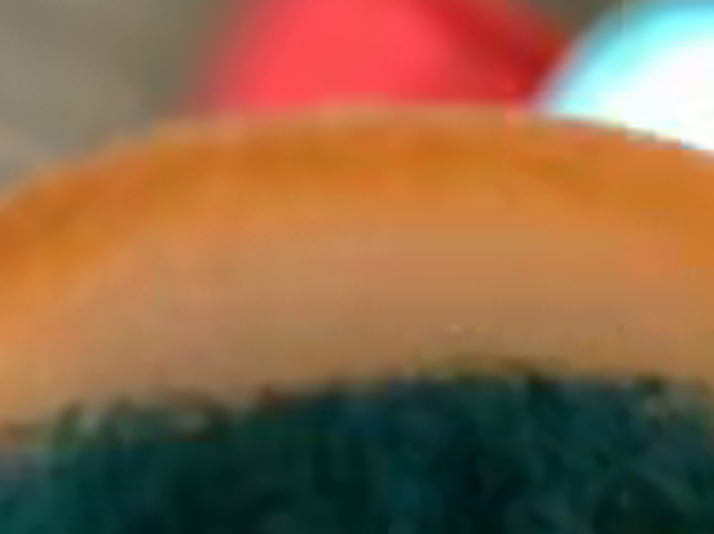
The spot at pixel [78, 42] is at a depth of 358 millimeters.
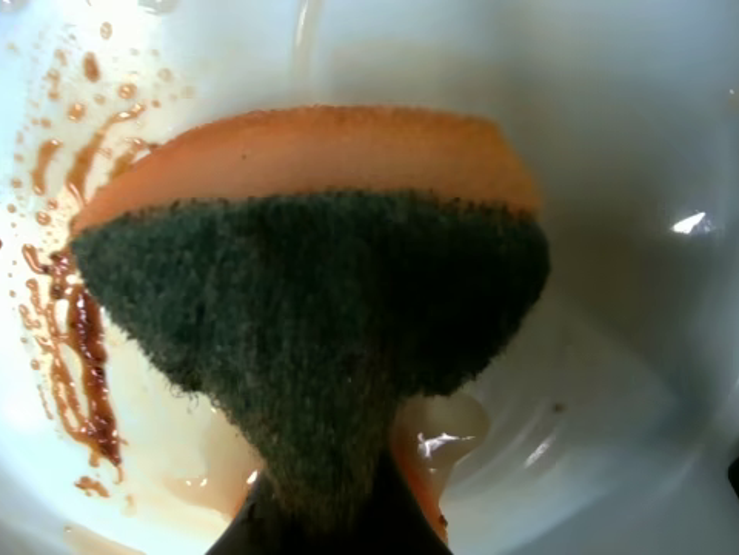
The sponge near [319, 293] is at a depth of 60 millimeters.
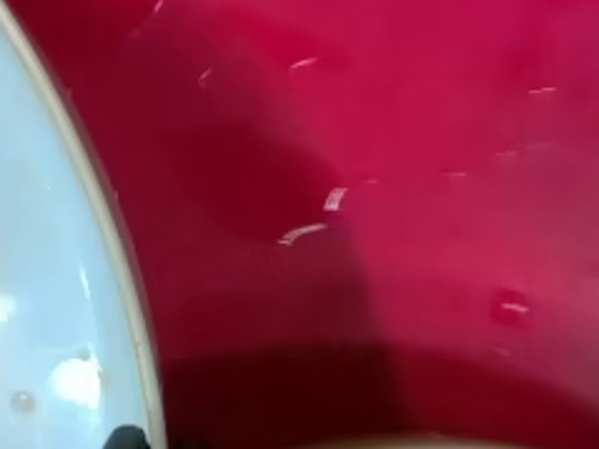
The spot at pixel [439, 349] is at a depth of 158 millimeters.
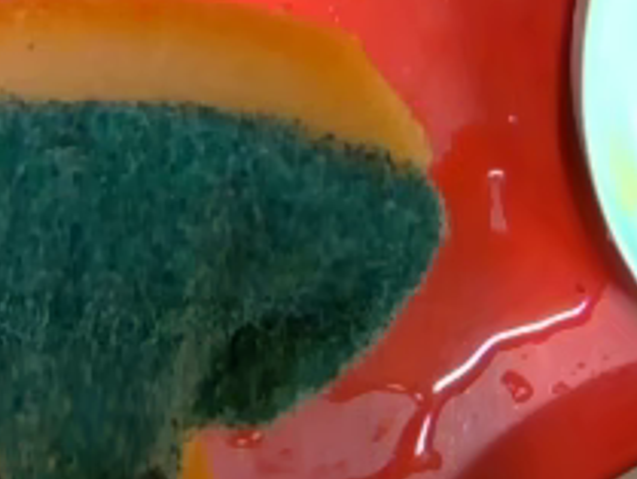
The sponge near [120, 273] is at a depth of 77 millimeters.
